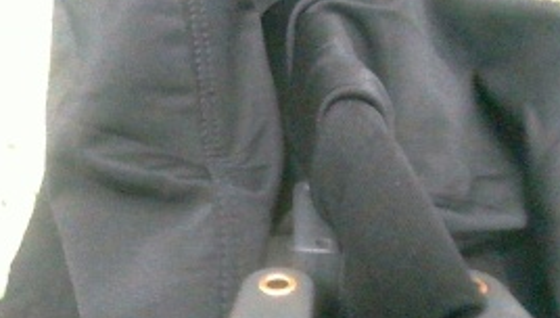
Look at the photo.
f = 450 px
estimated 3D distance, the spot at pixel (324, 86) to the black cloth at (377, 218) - 4.8 cm.
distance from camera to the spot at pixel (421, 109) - 12.3 cm.
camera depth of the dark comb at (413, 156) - Dark comb not found.
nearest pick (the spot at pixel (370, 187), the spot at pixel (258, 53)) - The spot at pixel (370, 187).
